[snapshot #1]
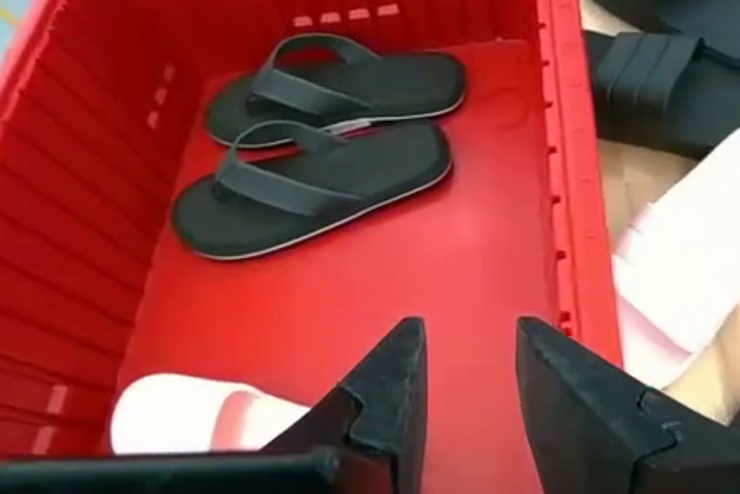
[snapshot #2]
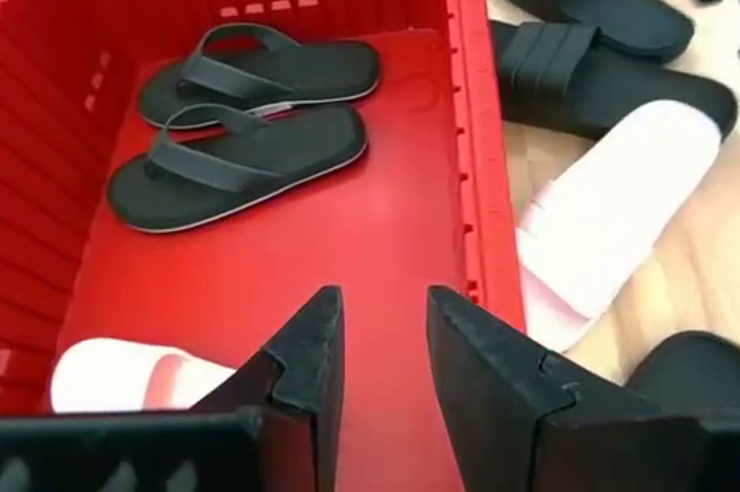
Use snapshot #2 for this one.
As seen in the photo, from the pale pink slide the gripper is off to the left.
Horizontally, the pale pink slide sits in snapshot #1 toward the right.
